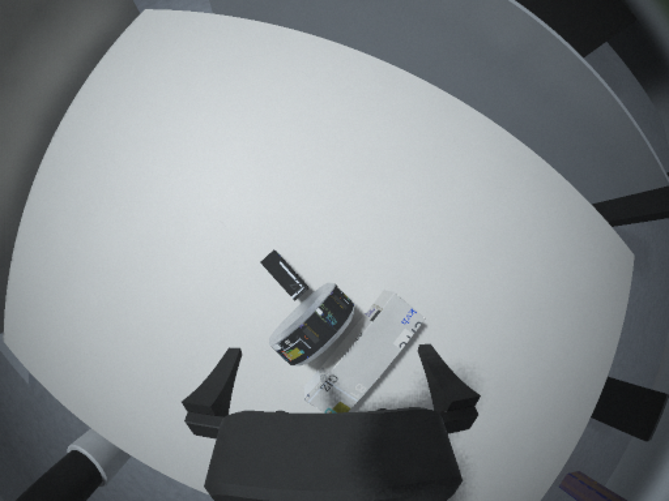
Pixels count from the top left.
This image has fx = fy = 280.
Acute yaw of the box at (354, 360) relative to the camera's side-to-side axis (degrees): 51°
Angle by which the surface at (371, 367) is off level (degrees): 0°
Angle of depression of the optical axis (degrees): 83°
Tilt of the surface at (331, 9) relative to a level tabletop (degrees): 90°
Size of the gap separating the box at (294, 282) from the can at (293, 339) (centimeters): 0.8 centimeters
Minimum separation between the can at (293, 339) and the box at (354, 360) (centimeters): 2.4 centimeters
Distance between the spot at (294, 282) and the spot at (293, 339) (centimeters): 6.6 centimeters
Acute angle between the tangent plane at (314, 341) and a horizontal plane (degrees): 5°
